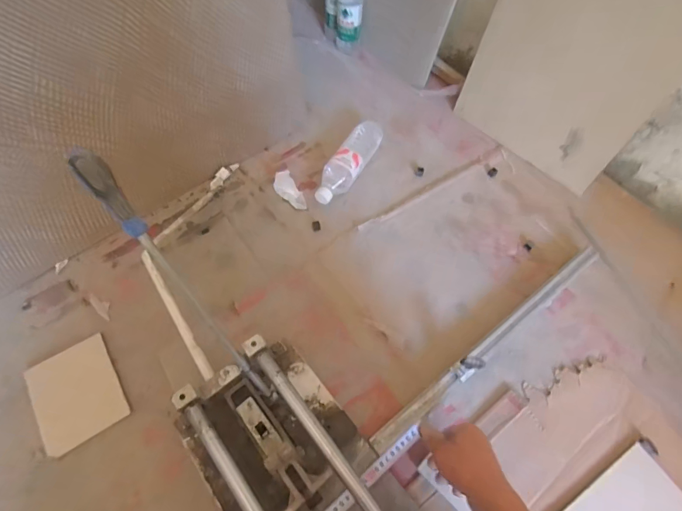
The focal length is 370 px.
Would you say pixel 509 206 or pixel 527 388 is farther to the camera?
pixel 509 206

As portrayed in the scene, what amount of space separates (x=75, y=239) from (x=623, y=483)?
0.942m

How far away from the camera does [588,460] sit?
544 mm

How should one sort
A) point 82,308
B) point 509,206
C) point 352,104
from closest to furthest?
point 82,308 < point 509,206 < point 352,104

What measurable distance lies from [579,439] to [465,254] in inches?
13.23

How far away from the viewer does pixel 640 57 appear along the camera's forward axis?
609 millimetres

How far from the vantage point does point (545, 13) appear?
681mm

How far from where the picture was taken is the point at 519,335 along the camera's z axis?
62.2 centimetres

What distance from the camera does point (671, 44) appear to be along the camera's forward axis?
573 millimetres

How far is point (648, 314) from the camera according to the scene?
2.110 feet

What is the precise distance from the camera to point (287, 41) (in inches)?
28.30

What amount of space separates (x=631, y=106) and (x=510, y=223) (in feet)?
0.889

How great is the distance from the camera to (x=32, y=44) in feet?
1.607

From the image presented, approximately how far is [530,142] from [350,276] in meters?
0.486

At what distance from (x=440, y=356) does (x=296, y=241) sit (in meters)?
0.330

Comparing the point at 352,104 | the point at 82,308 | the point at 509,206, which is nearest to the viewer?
the point at 82,308

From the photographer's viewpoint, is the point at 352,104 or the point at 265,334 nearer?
the point at 265,334

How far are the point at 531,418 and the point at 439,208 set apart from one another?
0.399 metres

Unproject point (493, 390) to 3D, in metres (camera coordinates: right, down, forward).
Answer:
(0.241, 0.213, 0.588)

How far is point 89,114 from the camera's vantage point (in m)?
0.567

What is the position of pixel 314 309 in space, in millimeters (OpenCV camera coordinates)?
(-45, 94, 648)

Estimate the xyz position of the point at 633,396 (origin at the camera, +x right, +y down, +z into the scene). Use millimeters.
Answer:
(461, 223, 589)

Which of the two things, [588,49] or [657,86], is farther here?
[588,49]
